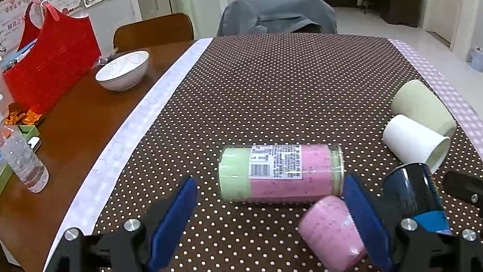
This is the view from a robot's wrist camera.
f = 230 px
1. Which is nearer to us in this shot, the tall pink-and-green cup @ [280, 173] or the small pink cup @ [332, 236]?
The small pink cup
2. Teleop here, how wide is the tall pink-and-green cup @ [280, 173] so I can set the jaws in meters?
0.062 m
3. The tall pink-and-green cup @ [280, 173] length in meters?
0.130 m
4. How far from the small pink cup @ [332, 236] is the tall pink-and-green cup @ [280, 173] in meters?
0.082 m
